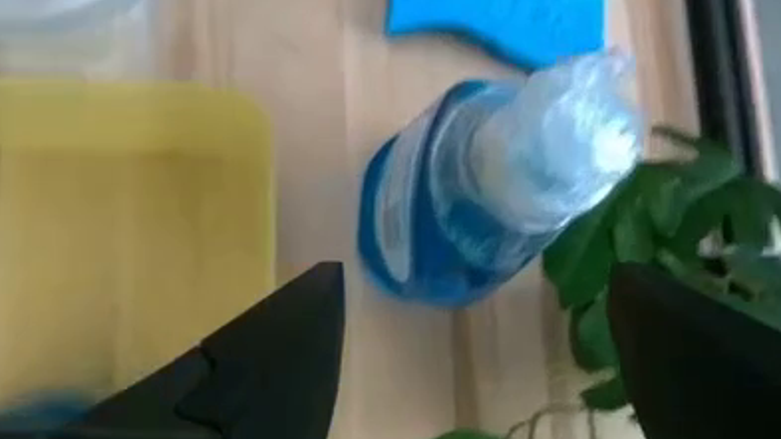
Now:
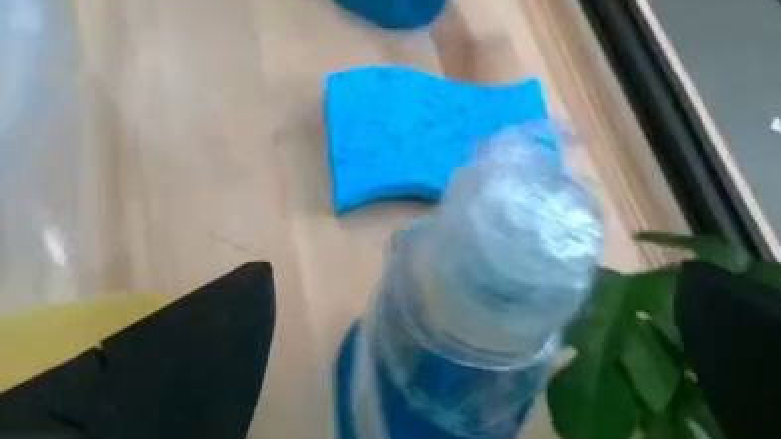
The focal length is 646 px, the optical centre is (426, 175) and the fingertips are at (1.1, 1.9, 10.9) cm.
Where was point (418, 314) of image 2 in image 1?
[473, 172]
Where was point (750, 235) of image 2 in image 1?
[749, 138]
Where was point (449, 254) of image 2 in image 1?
[516, 142]
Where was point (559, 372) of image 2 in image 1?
[562, 232]
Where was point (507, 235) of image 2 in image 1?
[569, 144]
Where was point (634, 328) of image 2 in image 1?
[631, 209]
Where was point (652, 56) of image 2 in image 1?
out of view
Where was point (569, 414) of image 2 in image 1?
[557, 259]
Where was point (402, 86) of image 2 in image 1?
out of view
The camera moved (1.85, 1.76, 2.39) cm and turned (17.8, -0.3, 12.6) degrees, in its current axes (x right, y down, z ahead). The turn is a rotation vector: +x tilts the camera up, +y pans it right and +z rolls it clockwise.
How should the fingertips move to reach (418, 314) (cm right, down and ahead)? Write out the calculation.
In image 1: (473, 172)
Lens distortion: small
Corrected for the turn = (473, 172) rotated by (-17.8, 0.3, -12.6) degrees = (500, 366)
Shift in x = 500 - 418 = 82 px
Pixels from centre = 500 - 426 = 74 px
Depth = (focal length * move right - pixels from centre * move ahead) / shift = (646 * 1.85 - 74 * 2.39) / 82 = (1195.1 - 176.86) / 82 = 1018.24 / 82 = 12.4 cm
Right of the camera = (x - centre x) * depth / focal length = (418 - 426) * 12.4 / 646 = -0.2 cm
Down from the camera = (y - centre y) * depth / focal length = (314 - 175) * 12.4 / 646 = 2.7 cm
From the fingertips = (right, down, depth) - fingertips = (-0.2, 2.7, 12.4) - (1.1, 1.9, 10.9) = (-1.3, 0.8, 1.5) cm
Would closing now pinch that exact spot? maybe
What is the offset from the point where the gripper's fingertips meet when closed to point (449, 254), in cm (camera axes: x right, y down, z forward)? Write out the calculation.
In image 1: (516, 142)
Lens distortion: small
Corrected for the turn = (516, 142) rotated by (-17.8, 0.3, -12.6) degrees = (535, 325)
Shift in x = 535 - 449 = 86 px
Pixels from centre = 535 - 426 = 109 px
Depth = (focal length * move right - pixels from centre * move ahead) / shift = (646 * 1.85 - 109 * 2.39) / 86 = (1195.1 - 260.51) / 86 = 934.59 / 86 = 10.9 cm
Right of the camera = (x - centre x) * depth / focal length = (449 - 426) * 10.9 / 646 = 0.4 cm
Down from the camera = (y - centre y) * depth / focal length = (254 - 175) * 10.9 / 646 = 1.3 cm
From the fingertips = (right, down, depth) - fingertips = (0.4, 1.3, 10.9) - (1.1, 1.9, 10.9) = (-0.7, -0.6, 0.0) cm
Would closing now pinch that exact spot? yes
